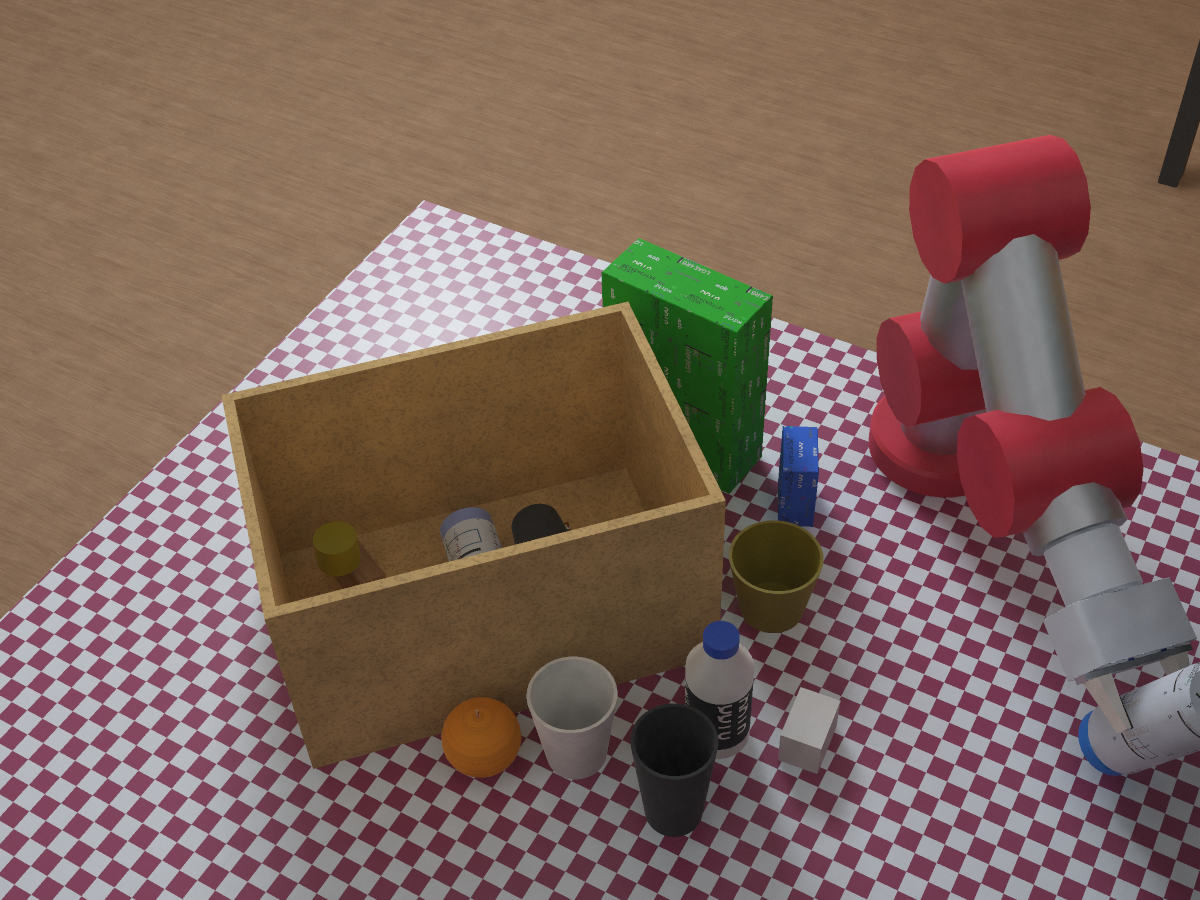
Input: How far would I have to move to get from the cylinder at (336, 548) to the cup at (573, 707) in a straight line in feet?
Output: From the cylinder at (336, 548) to the cup at (573, 707) it is 0.8 ft.
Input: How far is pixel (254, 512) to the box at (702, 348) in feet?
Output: The Euclidean distance from pixel (254, 512) to the box at (702, 348) measures 1.5 ft.
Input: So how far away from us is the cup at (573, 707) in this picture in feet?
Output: Along the camera's viewing axis, the cup at (573, 707) is 4.3 ft out.
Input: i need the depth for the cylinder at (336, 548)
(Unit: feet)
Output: The cylinder at (336, 548) lies at roughly 4.5 ft from the camera.
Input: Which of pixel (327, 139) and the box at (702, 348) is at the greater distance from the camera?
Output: Between pixel (327, 139) and the box at (702, 348), the object deeper in the scene is pixel (327, 139).
